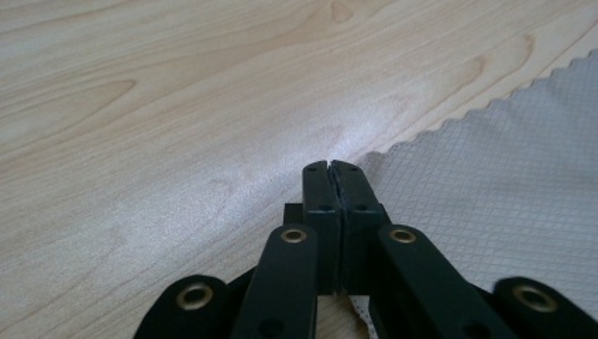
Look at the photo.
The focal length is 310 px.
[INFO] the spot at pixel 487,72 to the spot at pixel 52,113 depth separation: 2.1 centimeters
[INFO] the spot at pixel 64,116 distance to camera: 12.5 centimeters
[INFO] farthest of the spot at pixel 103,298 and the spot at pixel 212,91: the spot at pixel 212,91
